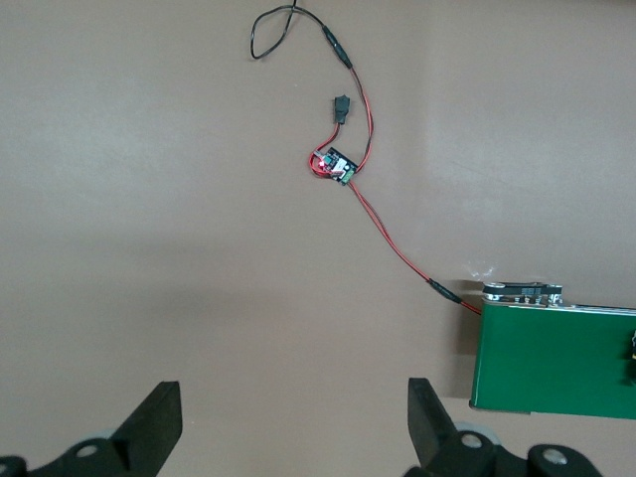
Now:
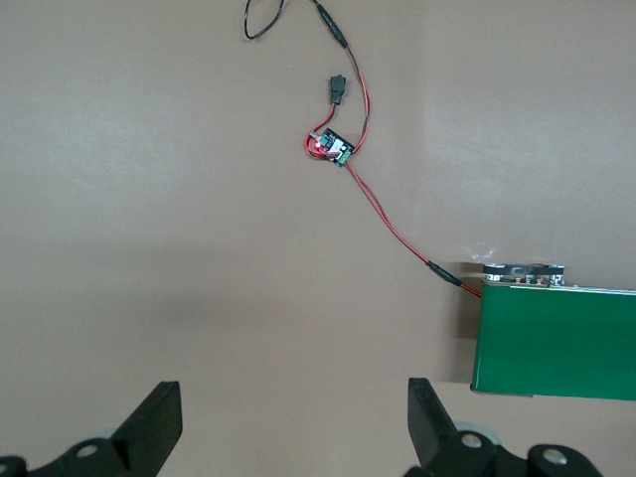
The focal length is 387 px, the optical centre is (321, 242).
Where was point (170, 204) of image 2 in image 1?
[174, 219]
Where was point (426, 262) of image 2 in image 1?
[427, 280]
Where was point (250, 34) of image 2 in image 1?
[256, 54]
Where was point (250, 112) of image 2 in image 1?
[255, 131]
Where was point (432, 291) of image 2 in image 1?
[433, 308]
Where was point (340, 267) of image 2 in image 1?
[342, 284]
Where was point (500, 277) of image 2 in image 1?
[499, 297]
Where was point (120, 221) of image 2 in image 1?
[125, 236]
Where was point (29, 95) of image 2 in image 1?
[36, 111]
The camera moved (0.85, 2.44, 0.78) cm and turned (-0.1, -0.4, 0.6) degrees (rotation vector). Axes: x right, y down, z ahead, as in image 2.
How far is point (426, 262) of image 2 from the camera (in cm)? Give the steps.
Same point in image 1: (427, 280)
Lens distortion: small
With the camera's turn undone = (427, 280) rotated by (0.1, 0.4, -0.6) degrees = (430, 278)
Shift in y = 278 − 262 = 16 px
Pixels from centre = 278 − 242 = 36 px
Depth = (focal length × move down − pixels from centre × move ahead) ÷ shift = (387 × 2.44 − 36 × 0.78) ÷ 16 = (944.28 − 28.08) ÷ 16 = 916.2 ÷ 16 = 57.3 cm
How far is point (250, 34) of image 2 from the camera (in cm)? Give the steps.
Same point in image 1: (256, 54)
Lens distortion: small
With the camera's turn undone = (256, 54) rotated by (0.1, 0.4, -0.6) degrees = (257, 54)
Shift in y = 54 − 34 = 20 px
Pixels from centre = 54 − 242 = -188 px
Depth = (focal length × move down − pixels from centre × move ahead) ÷ shift = (387 × 2.44 − (-188) × 0.78) ÷ 20 = (944.28 − (-146.64)) ÷ 20 = 1090.92 ÷ 20 = 54.5 cm
